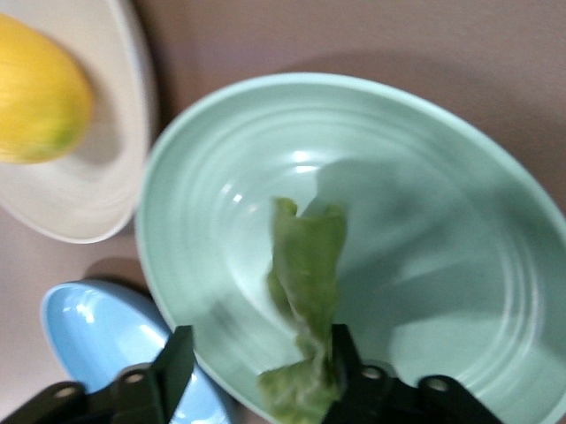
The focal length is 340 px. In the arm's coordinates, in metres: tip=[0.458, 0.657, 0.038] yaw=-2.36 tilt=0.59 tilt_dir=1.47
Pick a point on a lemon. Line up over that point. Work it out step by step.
Lemon: at (46, 92)
Going straight down, the gripper lands at: (284, 306)
Offset right in the image ≈ -0.101 m
Offset up in the image ≈ 0.109 m
Image right, in the arm's axes = (cos(yaw), sin(yaw)) = (cos(-2.36), sin(-2.36)) = (-0.710, -0.704)
Image up, in the arm's axes = (-sin(yaw), cos(yaw)) = (0.704, -0.710)
Move = offset right × image right + offset up × image up = -0.101 × (-0.710, -0.704) + 0.109 × (0.704, -0.710) = (0.148, -0.006) m
Goal = tip + move = (0.458, 0.657) + (0.148, -0.006) = (0.606, 0.651) m
Length of the move = √(0.148² + (-0.006)²) = 0.148 m
Already lined up (within 0.02 m)? 0.148 ≥ 0.02, so no
